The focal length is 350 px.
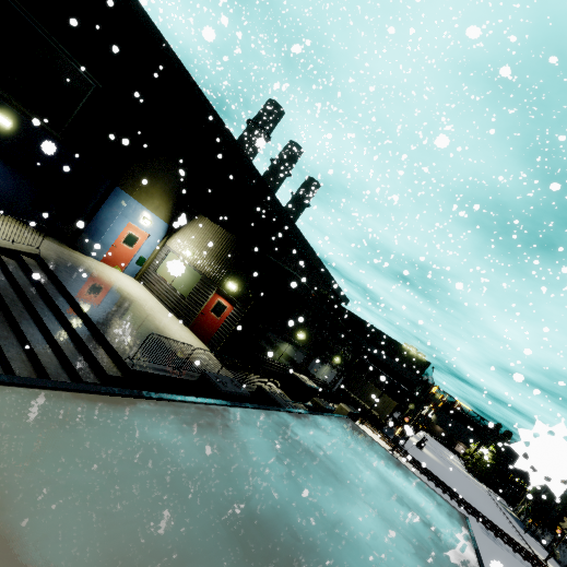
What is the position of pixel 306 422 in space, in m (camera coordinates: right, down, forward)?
(0.31, 1.91, 4.70)

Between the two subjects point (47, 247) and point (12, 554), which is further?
point (47, 247)

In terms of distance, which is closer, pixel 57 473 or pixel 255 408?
pixel 57 473

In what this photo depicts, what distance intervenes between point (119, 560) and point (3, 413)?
762mm

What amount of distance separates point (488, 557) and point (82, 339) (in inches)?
1153

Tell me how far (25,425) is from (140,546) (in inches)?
27.0

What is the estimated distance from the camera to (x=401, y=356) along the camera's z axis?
48295 mm

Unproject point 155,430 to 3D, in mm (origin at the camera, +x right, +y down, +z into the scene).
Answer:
(-765, 885, 1996)

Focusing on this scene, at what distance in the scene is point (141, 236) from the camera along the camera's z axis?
59.7 feet

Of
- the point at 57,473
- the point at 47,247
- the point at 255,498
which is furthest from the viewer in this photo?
the point at 47,247

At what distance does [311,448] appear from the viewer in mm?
3782

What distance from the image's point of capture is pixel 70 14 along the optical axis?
12275 mm

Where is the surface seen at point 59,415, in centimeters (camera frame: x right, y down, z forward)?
(-106, 63, 156)

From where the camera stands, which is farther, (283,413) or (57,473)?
(283,413)

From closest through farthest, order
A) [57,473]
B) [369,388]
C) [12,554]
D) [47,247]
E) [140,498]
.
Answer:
[12,554]
[57,473]
[140,498]
[47,247]
[369,388]

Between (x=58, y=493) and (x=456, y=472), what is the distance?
8211 centimetres

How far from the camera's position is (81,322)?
9.60 metres

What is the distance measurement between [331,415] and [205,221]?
567 inches

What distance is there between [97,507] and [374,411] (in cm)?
4546

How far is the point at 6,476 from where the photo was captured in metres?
1.11

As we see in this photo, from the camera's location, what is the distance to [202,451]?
7.04 ft

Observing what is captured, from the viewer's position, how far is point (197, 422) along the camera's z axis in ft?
8.11

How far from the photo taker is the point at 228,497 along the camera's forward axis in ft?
6.19
